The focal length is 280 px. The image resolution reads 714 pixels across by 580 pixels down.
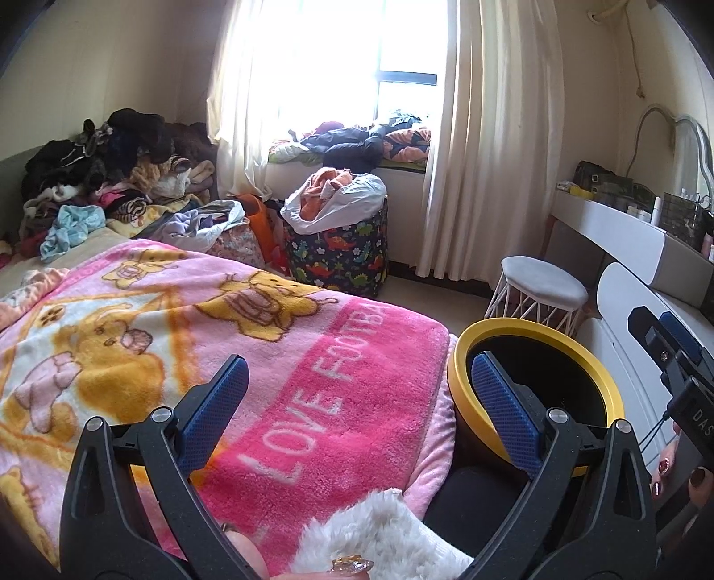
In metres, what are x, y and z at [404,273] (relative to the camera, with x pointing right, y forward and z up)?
(0.276, 1.597, 0.061)

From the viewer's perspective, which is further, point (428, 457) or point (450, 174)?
point (450, 174)

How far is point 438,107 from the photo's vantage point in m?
1.07

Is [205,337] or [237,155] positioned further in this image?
[237,155]

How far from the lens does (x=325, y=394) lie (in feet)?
0.91

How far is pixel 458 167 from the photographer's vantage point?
3.823 ft

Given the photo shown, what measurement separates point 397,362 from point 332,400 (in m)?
0.10

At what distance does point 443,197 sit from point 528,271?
0.60 metres

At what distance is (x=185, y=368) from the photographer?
0.26 m

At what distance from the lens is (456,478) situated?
196 mm

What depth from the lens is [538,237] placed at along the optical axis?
1.20 m

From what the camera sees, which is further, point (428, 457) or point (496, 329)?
point (496, 329)

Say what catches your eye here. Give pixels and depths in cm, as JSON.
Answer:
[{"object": "pink blanket", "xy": [357, 384], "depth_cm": 29.3}]

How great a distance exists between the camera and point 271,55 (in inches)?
49.85

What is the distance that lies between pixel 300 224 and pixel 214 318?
85.5 centimetres

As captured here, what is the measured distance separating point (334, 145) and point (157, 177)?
1.08 m

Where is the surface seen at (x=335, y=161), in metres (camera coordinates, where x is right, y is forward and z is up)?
(-0.121, 1.449, 0.690)

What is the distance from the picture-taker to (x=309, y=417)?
0.25 meters
